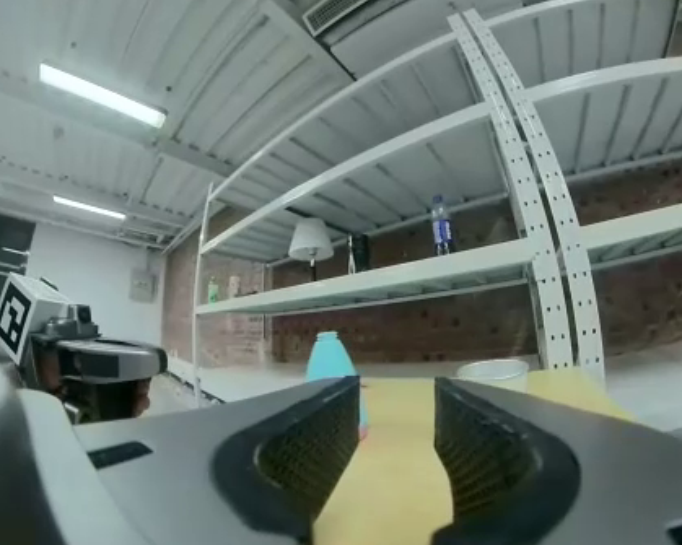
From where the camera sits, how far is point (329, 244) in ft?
3.84

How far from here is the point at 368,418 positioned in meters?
0.36

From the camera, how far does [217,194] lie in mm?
1727

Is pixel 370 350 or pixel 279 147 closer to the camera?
pixel 279 147

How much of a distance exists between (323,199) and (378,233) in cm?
48.2

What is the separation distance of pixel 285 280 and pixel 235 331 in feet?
3.12

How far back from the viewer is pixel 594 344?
1.034 ft

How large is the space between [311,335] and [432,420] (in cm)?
152.8

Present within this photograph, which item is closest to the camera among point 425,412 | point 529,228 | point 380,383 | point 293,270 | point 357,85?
point 425,412

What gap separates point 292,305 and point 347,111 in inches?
36.36

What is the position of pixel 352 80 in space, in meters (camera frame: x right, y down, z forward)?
(0.027, -1.467, 1.596)

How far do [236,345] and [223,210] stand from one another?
179.9 centimetres

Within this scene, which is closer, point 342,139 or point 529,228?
point 529,228

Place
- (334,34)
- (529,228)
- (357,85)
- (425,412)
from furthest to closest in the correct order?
(334,34) → (357,85) → (529,228) → (425,412)

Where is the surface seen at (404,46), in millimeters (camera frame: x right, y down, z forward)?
(336, -1454, 1186)

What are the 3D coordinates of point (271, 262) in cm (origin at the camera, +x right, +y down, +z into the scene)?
(-59.3, -7.9, 210.9)

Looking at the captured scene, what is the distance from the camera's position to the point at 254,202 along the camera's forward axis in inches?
74.41

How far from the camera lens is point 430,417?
1.048ft

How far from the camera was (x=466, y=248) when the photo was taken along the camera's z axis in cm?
111.2

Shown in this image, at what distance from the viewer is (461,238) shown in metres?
1.14

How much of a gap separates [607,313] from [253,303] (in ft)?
5.08

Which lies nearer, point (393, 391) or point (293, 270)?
point (393, 391)

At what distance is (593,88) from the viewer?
0.32 m
